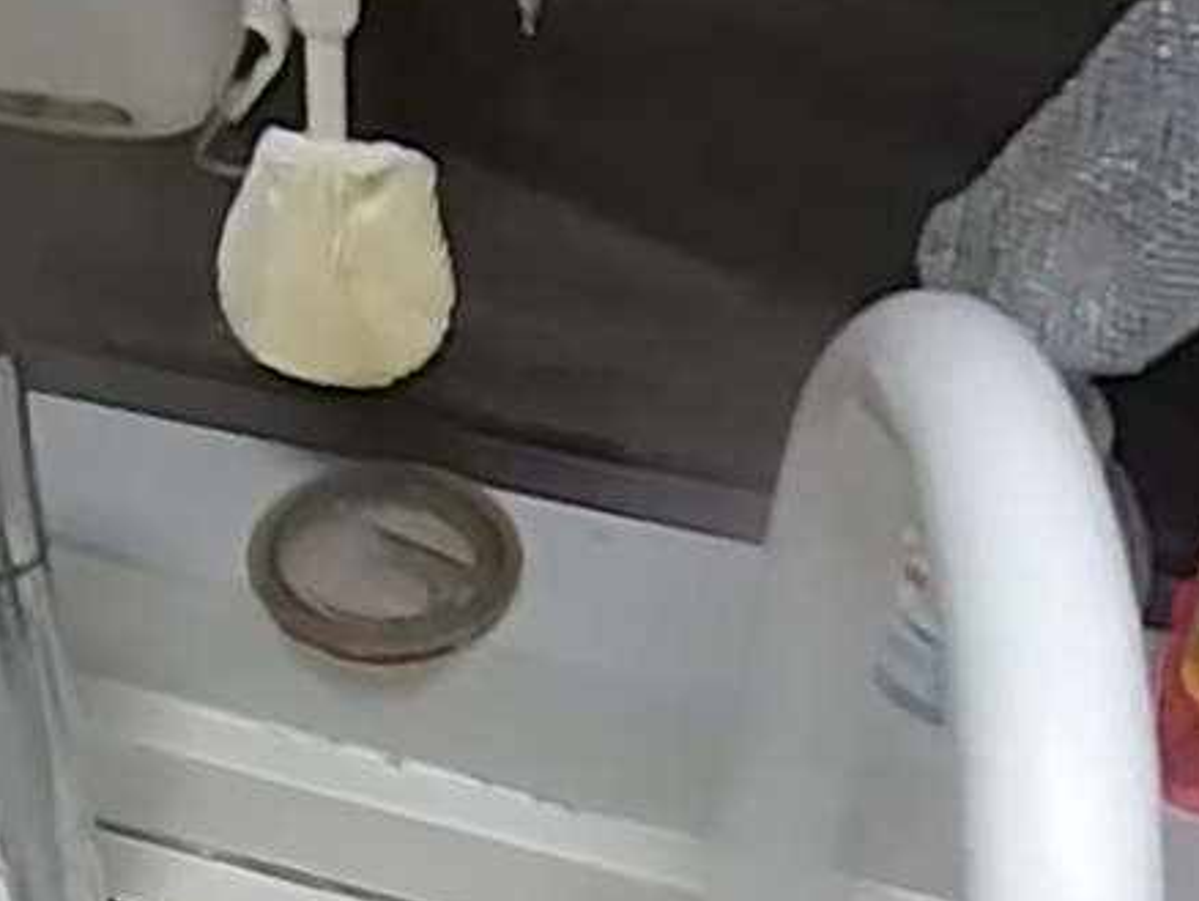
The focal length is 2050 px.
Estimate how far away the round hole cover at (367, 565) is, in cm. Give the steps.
Edges: (246, 565), (523, 565)
Real span: about 8.7 cm
Apparent span = 523 - 246 = 277 px
Distance = focal length * real span / apparent span = 2050 * 8.7 / 277 = 64.4 cm
